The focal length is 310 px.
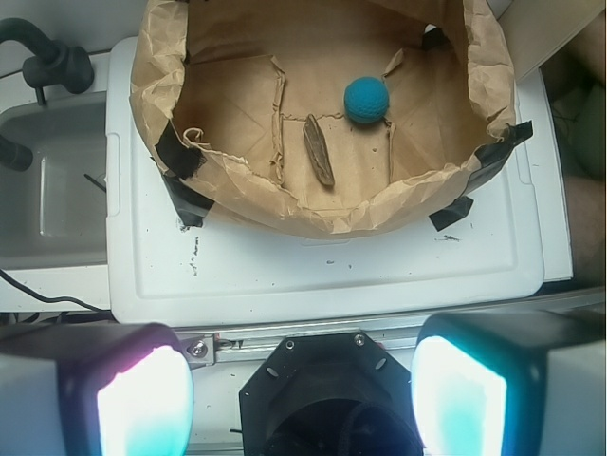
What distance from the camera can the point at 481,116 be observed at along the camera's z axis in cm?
20.2

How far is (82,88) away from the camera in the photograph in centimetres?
32.9

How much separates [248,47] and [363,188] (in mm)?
181

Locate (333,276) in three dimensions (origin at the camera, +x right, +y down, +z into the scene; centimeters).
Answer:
(4.1, 4.0, 28.7)

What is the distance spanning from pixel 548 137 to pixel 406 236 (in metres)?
0.183

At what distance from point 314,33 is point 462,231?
239mm

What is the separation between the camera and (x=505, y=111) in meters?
0.192

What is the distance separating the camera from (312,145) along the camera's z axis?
294 millimetres

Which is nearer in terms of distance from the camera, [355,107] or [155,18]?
[155,18]

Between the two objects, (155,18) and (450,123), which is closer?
(155,18)

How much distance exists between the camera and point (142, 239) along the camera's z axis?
0.296 m

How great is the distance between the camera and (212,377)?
28.5cm

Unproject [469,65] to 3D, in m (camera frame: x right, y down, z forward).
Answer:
(0.121, -0.112, 0.198)

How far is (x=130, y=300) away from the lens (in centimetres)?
29.1

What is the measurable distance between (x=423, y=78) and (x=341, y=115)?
0.088 meters

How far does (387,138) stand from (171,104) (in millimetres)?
200

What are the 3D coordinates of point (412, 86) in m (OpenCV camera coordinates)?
(0.121, -0.142, 0.298)

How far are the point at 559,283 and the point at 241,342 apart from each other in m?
0.315

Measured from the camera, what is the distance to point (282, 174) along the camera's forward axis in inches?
11.66

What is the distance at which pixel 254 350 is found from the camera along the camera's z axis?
282mm

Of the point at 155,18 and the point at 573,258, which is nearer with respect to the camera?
the point at 155,18
